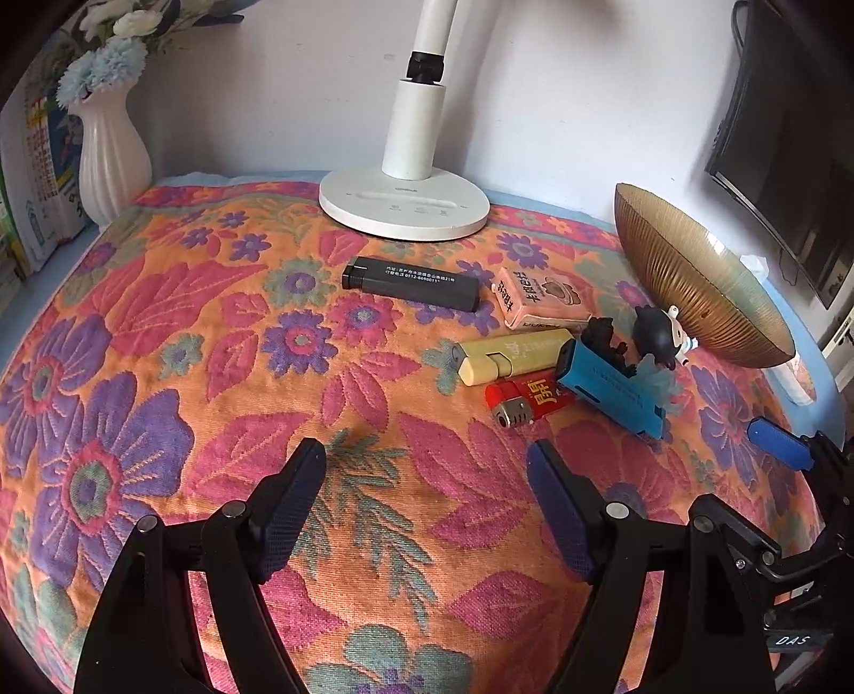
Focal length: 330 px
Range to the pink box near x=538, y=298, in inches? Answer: The distance from the camera to the pink box near x=538, y=298 is 7.3 inches.
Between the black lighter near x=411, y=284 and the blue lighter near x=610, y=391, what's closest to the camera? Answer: Between the black lighter near x=411, y=284 and the blue lighter near x=610, y=391, the one that comes first in depth is the blue lighter.
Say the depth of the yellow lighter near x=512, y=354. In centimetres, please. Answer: The distance from the camera to the yellow lighter near x=512, y=354 is 16.1 centimetres.
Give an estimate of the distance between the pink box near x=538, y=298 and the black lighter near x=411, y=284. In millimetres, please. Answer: The vector from the pink box near x=538, y=298 to the black lighter near x=411, y=284 has a length of 76 millimetres.
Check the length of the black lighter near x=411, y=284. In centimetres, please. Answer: The length of the black lighter near x=411, y=284 is about 8.1 centimetres.
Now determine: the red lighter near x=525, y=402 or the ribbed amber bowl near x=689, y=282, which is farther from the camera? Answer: Of the red lighter near x=525, y=402 and the ribbed amber bowl near x=689, y=282, the more remote from the camera is the ribbed amber bowl.
